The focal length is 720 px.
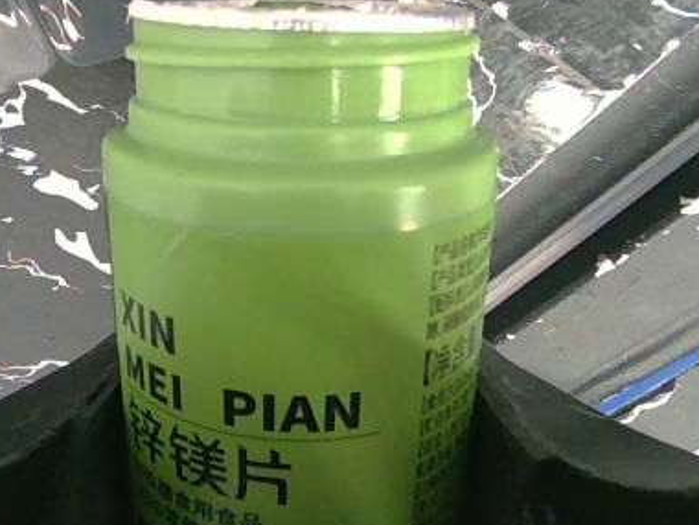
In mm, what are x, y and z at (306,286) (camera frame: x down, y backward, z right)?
(2, -76, -5)

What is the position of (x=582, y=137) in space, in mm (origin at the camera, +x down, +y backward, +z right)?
(-32, -185, 59)

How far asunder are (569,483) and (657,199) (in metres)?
0.144

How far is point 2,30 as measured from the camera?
10.2 cm

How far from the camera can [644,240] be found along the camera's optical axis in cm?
19.2

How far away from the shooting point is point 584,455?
0.247ft

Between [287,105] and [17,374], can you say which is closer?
[287,105]

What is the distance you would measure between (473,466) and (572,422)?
0.062 ft

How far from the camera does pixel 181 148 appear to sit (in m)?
0.076

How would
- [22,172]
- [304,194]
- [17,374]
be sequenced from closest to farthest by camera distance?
[304,194]
[22,172]
[17,374]

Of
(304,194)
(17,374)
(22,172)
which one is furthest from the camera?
(17,374)

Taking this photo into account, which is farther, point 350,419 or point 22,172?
point 22,172

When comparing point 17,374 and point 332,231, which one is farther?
point 17,374

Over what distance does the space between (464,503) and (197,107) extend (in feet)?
0.218

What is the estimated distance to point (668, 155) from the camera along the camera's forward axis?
0.189 metres

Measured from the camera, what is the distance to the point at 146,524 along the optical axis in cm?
9.7

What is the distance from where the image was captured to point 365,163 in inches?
2.95

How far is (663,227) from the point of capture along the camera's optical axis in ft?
0.619

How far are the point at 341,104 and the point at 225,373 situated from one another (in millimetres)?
32

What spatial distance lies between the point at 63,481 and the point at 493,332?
0.532 feet

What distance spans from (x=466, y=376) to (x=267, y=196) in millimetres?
38

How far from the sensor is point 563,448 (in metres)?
0.078

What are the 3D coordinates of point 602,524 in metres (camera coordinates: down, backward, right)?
(0.020, -0.058, 0.020)
